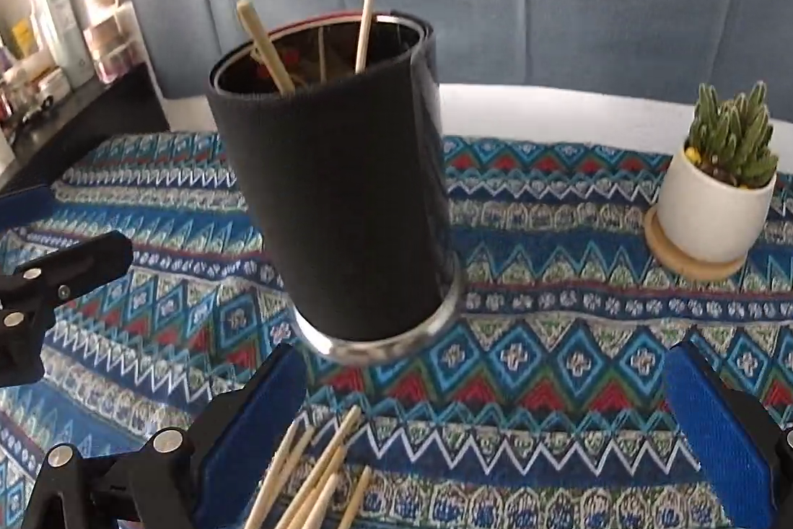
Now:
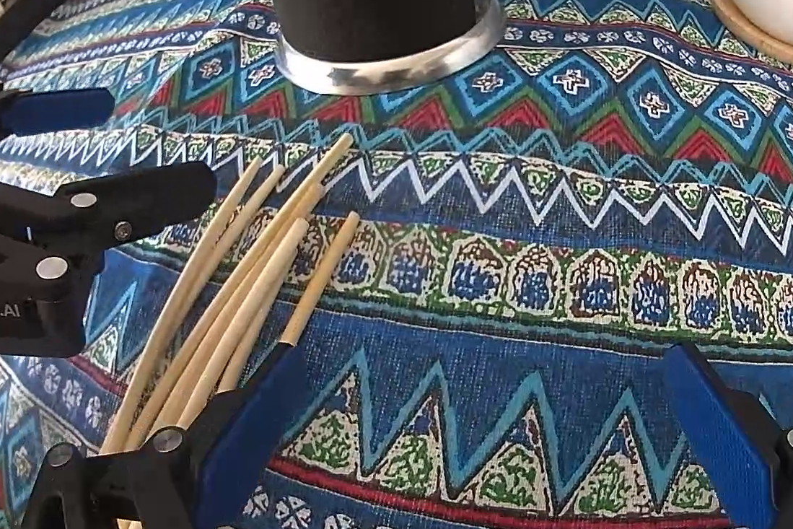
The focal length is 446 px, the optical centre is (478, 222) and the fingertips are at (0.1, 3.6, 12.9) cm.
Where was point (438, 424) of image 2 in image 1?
out of view
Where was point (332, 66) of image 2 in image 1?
[335, 341]
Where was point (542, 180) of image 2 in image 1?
[490, 443]
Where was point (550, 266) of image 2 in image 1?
[495, 501]
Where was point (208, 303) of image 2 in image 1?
[278, 519]
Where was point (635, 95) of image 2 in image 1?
[563, 359]
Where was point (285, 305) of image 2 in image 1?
[332, 523]
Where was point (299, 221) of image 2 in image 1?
[334, 474]
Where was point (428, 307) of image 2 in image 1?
[421, 527]
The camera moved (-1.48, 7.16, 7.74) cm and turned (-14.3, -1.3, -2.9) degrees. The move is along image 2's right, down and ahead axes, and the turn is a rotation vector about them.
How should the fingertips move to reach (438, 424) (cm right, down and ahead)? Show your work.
Same point in image 1: out of view, so can't triangulate
Depth: about 10.8 cm
Right of the camera: about -1.1 cm
Down from the camera: about 5.3 cm
From the fingertips = (right, down, depth) - fingertips = (-1.1, 5.3, 10.8) - (0.1, 3.6, 12.9) = (-1.2, 1.7, -2.1) cm
Between the fingers? maybe
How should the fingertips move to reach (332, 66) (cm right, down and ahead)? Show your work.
Same point in image 1: (335, 341)
Lens distortion: too large to triangulate
Depth: about 17.6 cm
Right of the camera: about -6.3 cm
Down from the camera: about -6.7 cm
From the fingertips = (right, down, depth) - fingertips = (-6.3, -6.7, 17.6) - (0.1, 3.6, 12.9) = (-6.4, -10.3, 4.7) cm
Between the fingers? no
